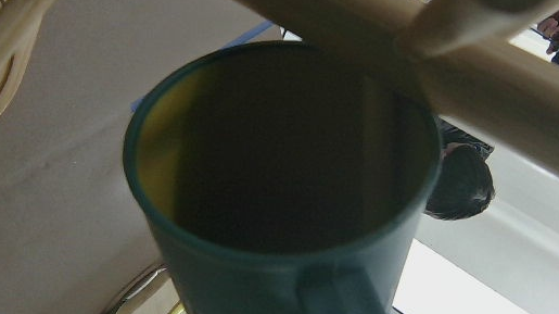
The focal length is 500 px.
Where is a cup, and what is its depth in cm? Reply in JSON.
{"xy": [281, 172], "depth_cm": 16.9}
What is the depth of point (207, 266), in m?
0.099
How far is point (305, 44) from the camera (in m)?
0.144
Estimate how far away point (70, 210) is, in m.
0.415
